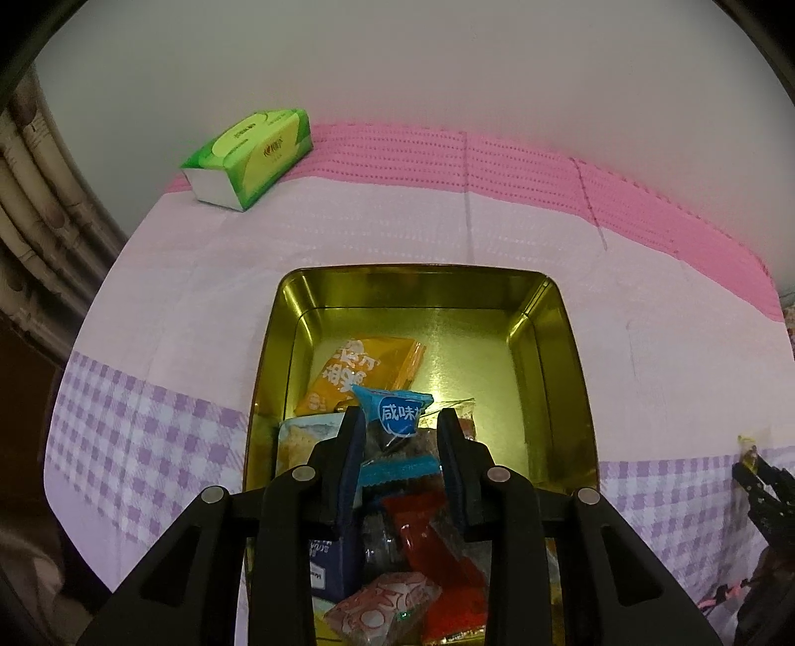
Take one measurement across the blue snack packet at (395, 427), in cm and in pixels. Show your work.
Actual size ≈ 4.4 cm
Opposite edges: (393, 390), (399, 480)
Size in the image = √((399 - 393)² + (480 - 390)²) = 90 px
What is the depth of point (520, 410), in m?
0.19
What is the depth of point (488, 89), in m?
0.28
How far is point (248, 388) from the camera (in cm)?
19.0
